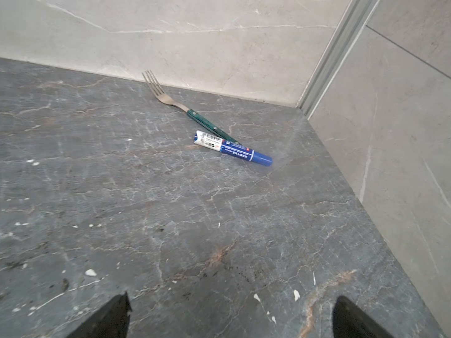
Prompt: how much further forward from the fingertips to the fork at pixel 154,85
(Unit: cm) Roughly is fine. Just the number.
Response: 37

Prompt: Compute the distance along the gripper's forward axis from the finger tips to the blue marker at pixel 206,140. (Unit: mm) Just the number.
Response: 258

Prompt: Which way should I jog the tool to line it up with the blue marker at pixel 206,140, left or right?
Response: left

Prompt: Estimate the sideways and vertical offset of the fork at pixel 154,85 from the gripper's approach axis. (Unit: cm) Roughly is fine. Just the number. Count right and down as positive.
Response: (-14, -7)

